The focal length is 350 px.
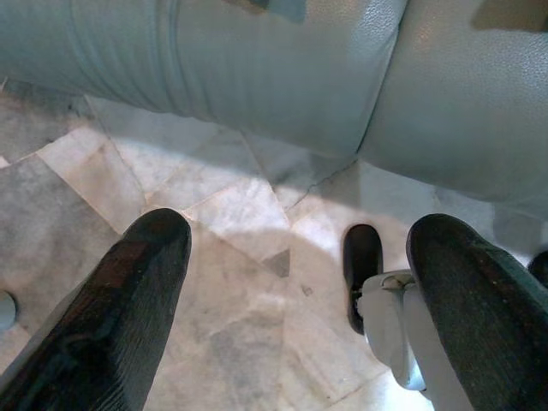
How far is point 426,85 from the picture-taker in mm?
225

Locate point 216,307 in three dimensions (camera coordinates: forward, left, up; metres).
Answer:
(0.695, 0.119, -0.203)

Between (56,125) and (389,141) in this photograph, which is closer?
(389,141)

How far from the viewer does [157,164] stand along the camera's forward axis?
727mm

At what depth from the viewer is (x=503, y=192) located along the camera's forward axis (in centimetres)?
25.4

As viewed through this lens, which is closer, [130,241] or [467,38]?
[130,241]

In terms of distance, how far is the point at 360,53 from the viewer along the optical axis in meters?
0.23

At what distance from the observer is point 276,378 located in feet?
2.20

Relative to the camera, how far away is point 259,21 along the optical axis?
23.5 centimetres

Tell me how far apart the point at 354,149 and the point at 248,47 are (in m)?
0.11

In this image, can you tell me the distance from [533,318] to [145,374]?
0.248 feet

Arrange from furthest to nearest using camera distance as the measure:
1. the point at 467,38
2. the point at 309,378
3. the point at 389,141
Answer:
the point at 309,378 > the point at 389,141 > the point at 467,38

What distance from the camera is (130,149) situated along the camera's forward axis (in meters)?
0.74

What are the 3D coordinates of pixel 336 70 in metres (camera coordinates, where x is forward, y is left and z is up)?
(0.237, -0.041, 0.093)

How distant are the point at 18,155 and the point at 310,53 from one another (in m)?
0.84

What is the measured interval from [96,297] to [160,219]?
33mm

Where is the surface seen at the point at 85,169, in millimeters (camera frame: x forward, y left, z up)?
(762, 420, 81)

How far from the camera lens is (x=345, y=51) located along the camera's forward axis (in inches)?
9.10

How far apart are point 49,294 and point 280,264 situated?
0.54 m

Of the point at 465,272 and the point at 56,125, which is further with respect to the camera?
the point at 56,125

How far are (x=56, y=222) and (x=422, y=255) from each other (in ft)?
2.83

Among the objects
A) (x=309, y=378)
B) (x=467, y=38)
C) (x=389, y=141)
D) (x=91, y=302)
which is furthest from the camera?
(x=309, y=378)

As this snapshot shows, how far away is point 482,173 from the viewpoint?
0.809 feet
